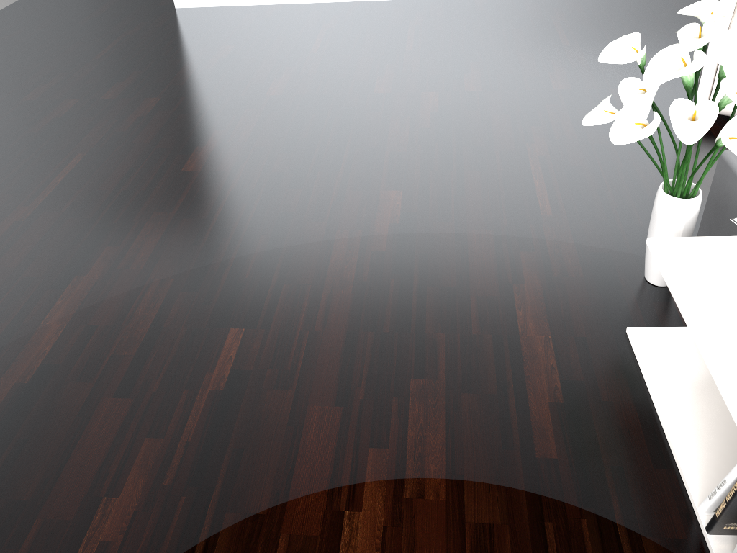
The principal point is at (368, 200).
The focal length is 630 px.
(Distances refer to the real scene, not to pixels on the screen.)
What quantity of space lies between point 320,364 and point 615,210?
1139mm

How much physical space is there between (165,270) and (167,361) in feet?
1.31

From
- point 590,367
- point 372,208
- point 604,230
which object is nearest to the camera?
point 590,367

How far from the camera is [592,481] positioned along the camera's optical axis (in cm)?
135

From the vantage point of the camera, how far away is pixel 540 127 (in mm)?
2657

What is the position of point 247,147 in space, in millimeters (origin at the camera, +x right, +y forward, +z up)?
(-509, 2675, 221)

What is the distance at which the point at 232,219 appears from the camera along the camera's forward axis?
224 cm

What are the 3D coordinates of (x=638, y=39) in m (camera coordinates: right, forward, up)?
(0.63, 1.48, 0.38)

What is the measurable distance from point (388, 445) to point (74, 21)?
3.97 m

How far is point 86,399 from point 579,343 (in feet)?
4.21

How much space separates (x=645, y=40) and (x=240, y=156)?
2245 mm

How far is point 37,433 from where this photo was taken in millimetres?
1543

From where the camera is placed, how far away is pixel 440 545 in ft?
4.12

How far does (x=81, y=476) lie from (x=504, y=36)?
118 inches

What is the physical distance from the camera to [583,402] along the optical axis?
1510 millimetres

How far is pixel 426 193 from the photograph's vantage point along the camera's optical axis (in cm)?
230

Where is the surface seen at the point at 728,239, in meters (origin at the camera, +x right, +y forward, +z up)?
(0.84, 1.49, -0.09)

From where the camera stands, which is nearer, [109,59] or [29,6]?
[109,59]

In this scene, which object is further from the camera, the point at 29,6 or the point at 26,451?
the point at 29,6

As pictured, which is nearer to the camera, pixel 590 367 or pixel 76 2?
pixel 590 367

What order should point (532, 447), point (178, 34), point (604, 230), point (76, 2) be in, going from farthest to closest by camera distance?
point (76, 2), point (178, 34), point (604, 230), point (532, 447)

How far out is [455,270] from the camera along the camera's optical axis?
194 centimetres

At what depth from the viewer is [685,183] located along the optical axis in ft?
5.53
